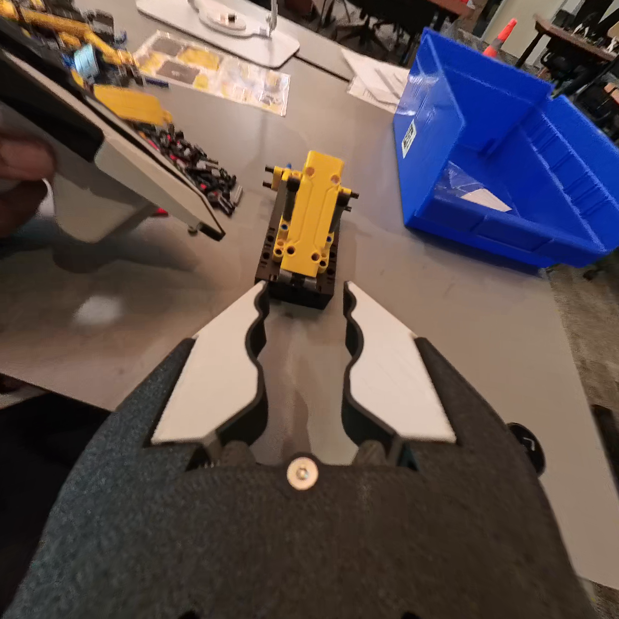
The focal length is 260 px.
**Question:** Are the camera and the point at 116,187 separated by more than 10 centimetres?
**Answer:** Yes

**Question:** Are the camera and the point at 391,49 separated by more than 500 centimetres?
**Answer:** No

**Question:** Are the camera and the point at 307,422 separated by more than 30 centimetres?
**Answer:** No

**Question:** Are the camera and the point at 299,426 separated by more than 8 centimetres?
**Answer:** Yes

